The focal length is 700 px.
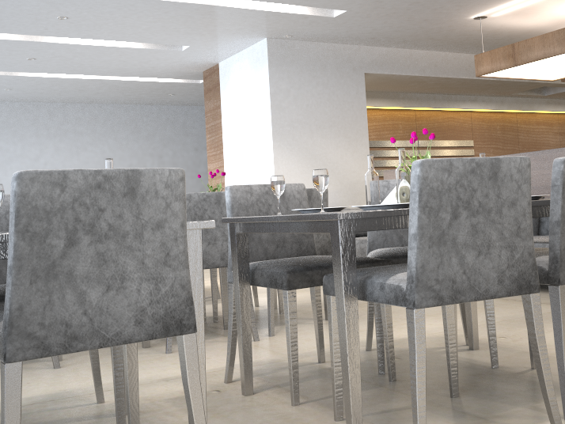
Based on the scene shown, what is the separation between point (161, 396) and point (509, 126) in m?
9.40

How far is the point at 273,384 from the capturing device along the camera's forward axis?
2671 millimetres

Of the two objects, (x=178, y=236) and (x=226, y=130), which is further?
(x=226, y=130)

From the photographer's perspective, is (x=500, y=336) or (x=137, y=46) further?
(x=137, y=46)

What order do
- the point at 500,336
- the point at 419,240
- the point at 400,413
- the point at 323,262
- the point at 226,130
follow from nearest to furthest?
1. the point at 419,240
2. the point at 400,413
3. the point at 323,262
4. the point at 500,336
5. the point at 226,130

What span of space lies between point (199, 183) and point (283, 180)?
9.48m

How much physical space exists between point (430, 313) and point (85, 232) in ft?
9.77

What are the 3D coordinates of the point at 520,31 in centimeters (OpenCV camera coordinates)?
(267, -203, 771)

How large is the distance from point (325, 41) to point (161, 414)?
5.99m

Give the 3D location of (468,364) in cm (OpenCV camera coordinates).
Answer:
(74, 60, 281)

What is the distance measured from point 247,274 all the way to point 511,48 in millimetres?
5039

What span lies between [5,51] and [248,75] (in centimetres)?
260

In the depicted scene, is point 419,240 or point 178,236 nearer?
point 178,236

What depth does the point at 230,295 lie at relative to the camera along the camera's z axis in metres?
2.73

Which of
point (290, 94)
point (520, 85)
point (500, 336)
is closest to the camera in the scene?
point (500, 336)

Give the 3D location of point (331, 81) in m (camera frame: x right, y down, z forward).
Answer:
(0.56, -1.46, 7.77)

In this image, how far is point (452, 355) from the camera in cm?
234

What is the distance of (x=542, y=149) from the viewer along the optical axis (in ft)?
36.8

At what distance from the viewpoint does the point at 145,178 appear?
154 cm

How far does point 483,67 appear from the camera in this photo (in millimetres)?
6971

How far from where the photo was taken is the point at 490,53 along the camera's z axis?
22.5 feet

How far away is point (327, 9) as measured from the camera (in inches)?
263

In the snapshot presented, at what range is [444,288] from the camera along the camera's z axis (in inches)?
71.6
